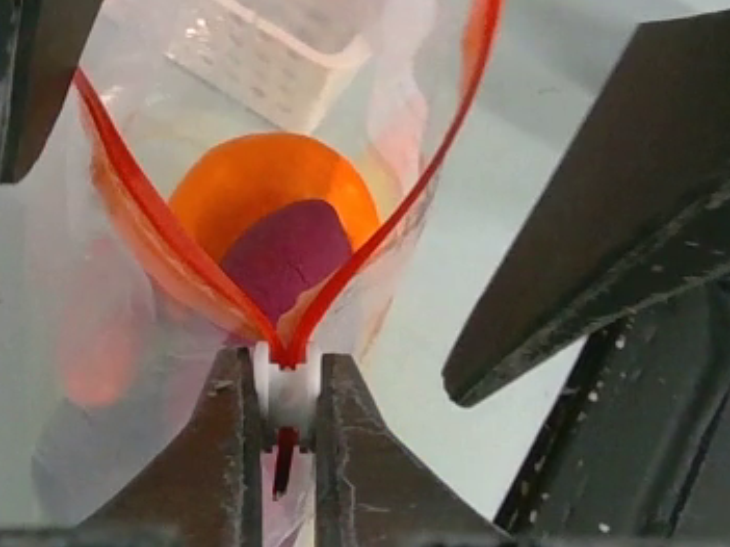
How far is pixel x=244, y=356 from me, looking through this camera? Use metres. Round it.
about 0.13 m
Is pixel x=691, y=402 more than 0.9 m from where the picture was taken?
no
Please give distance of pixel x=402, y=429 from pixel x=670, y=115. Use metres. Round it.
about 0.30 m
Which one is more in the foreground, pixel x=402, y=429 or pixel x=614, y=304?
pixel x=614, y=304
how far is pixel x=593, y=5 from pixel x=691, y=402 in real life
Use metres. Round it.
about 0.24 m
